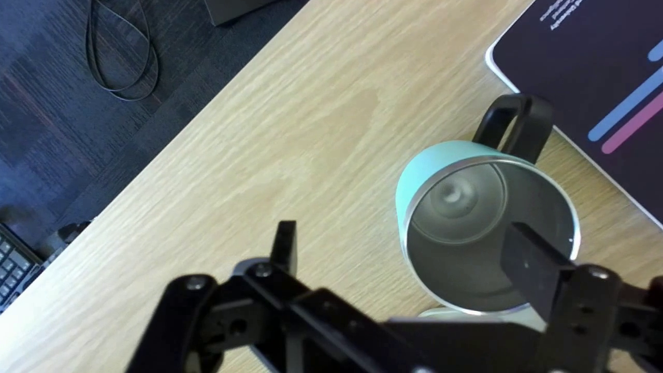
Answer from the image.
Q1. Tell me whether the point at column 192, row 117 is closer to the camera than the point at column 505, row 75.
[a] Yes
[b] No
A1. b

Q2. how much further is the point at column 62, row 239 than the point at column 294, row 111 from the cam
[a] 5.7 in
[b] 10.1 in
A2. b

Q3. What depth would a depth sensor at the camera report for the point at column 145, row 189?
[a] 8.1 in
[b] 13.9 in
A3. b

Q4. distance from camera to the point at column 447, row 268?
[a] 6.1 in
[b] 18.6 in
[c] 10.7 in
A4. c

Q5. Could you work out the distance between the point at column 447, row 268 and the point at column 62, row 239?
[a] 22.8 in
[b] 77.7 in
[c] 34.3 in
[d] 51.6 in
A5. a

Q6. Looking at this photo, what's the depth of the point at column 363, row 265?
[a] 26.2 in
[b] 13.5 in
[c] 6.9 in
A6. b

